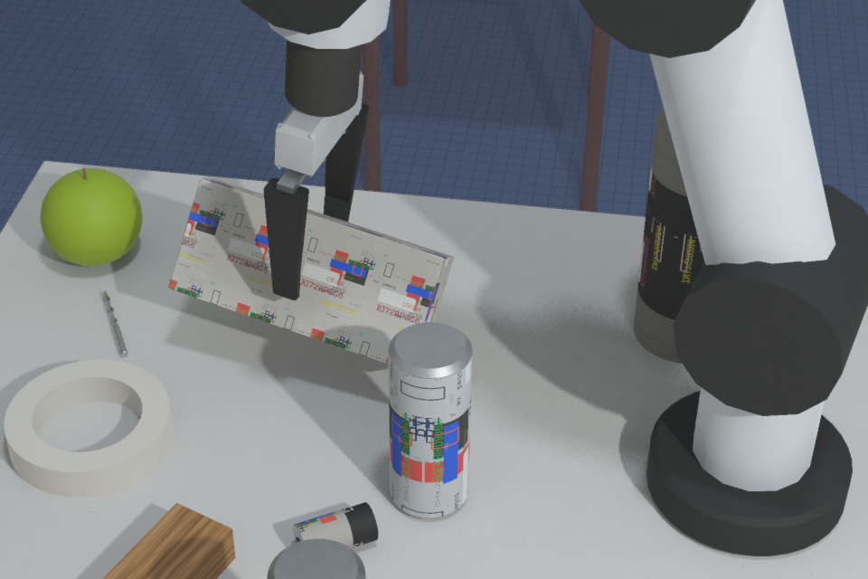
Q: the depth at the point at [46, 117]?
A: approximately 118.2 inches
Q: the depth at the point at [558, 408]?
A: approximately 45.1 inches
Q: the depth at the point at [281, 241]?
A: approximately 41.6 inches
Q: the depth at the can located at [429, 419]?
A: approximately 39.3 inches
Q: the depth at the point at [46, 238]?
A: approximately 49.0 inches
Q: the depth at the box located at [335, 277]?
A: approximately 44.1 inches
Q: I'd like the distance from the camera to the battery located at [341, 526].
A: approximately 40.2 inches
